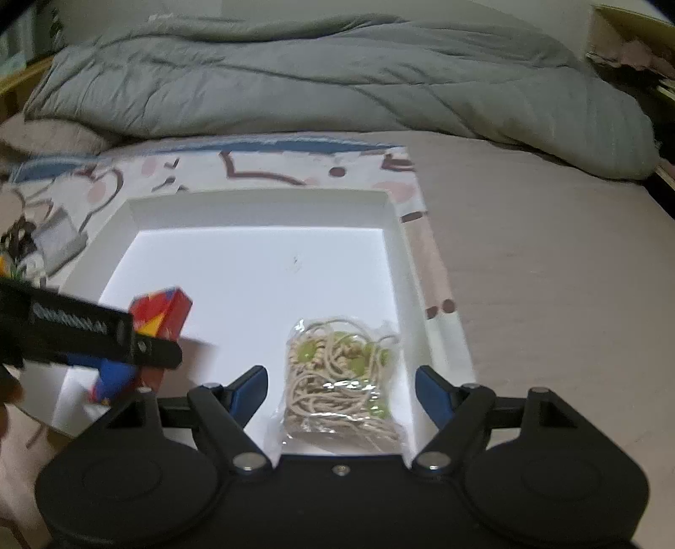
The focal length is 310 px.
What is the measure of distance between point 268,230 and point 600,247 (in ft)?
1.665

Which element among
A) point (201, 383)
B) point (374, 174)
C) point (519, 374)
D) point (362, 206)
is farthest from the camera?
point (374, 174)

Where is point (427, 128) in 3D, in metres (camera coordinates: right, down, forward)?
(0.179, -0.353, 0.593)

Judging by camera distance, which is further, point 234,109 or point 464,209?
point 234,109

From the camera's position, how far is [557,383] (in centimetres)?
23.8

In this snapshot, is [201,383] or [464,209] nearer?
[201,383]

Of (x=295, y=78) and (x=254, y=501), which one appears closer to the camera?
(x=254, y=501)

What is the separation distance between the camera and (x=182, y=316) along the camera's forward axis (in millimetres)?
190

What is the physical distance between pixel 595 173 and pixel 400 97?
54.6 centimetres

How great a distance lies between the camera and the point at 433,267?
0.286 metres

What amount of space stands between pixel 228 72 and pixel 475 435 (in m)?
0.754

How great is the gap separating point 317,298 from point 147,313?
146mm

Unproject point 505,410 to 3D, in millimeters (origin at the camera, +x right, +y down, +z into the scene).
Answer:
(49, 36, 82)

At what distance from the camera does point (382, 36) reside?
658mm

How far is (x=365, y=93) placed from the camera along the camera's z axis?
542 mm

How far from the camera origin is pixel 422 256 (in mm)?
296

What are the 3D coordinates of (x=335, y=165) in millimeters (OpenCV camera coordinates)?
(-13, -186, 434)

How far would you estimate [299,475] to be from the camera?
0.052 metres

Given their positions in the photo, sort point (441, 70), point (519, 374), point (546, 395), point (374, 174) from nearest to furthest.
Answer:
point (546, 395), point (519, 374), point (374, 174), point (441, 70)

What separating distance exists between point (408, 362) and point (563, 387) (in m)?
0.165

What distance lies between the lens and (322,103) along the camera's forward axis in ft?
1.770

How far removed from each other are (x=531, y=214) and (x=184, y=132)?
27.17 inches

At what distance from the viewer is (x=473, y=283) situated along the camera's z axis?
0.321m
